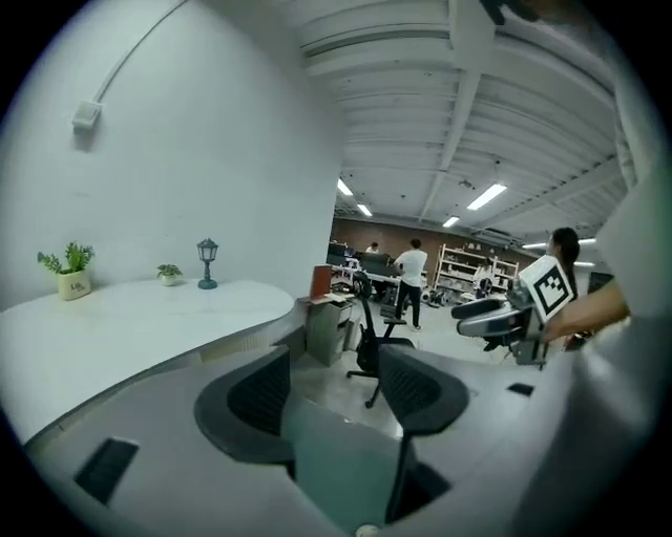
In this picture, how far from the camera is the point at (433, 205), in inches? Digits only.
142.5
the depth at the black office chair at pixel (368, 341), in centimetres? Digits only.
122.2
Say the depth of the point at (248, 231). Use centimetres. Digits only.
88.3
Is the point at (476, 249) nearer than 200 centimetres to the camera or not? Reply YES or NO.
NO
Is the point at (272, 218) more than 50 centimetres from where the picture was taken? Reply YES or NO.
YES
